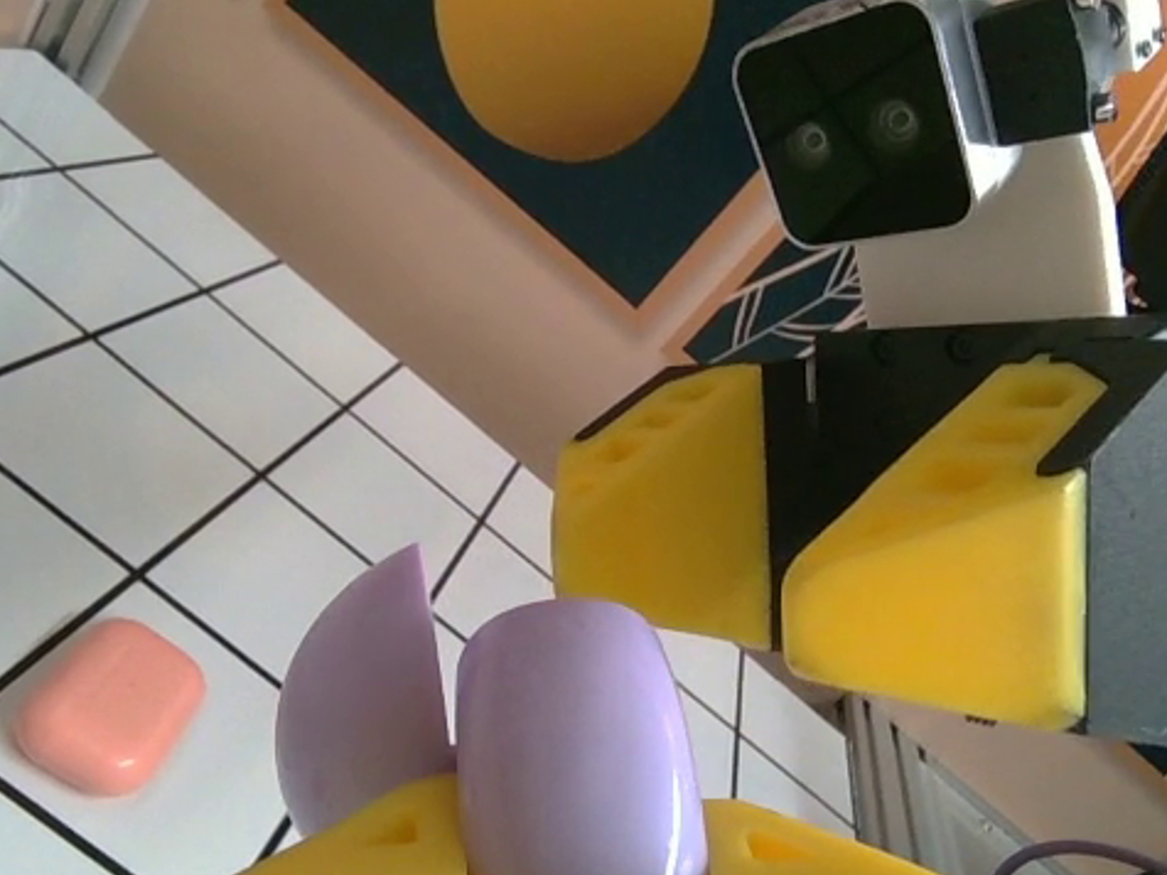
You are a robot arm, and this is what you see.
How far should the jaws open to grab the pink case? about 4.3 cm
